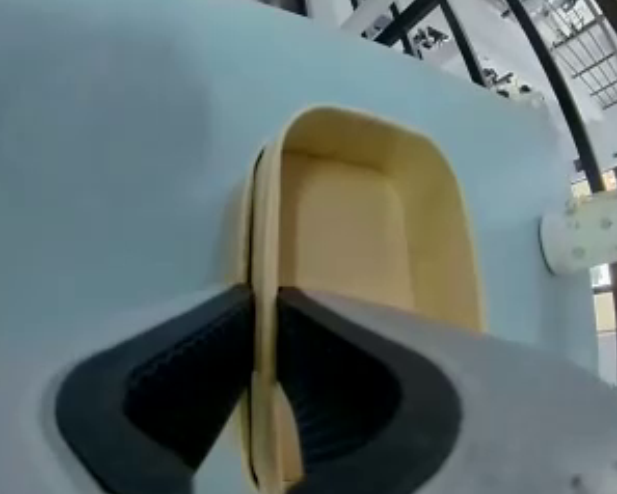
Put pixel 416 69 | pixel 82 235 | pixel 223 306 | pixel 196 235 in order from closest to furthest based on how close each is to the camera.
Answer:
1. pixel 223 306
2. pixel 82 235
3. pixel 196 235
4. pixel 416 69

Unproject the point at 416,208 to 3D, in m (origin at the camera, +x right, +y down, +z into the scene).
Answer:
(0.060, -0.019, 0.173)

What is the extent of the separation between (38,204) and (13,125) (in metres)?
0.045

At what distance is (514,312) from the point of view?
30.8 cm

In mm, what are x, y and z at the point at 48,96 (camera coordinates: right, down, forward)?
(-138, -69, 119)

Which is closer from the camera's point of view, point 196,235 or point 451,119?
point 196,235

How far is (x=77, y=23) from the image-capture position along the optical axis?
124 mm

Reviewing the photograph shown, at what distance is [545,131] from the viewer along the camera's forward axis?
45.4cm

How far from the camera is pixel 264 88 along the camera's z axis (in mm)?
188

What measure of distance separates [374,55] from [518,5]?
66.6 cm

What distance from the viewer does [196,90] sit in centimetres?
16.3

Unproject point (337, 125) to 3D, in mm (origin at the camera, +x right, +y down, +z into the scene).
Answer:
(15, -56, 140)

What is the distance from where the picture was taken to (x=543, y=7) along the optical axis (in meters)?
2.440

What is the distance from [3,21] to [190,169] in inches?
5.92

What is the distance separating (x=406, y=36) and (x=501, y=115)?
2.364 ft

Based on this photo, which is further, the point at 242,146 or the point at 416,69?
the point at 416,69

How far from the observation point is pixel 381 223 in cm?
17.3

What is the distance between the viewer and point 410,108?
0.871 feet

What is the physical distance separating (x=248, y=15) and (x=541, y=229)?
404 millimetres

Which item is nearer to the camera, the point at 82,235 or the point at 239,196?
the point at 82,235

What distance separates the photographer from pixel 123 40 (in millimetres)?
139

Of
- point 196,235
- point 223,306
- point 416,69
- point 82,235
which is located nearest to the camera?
point 223,306

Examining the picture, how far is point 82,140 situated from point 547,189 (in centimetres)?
53.9
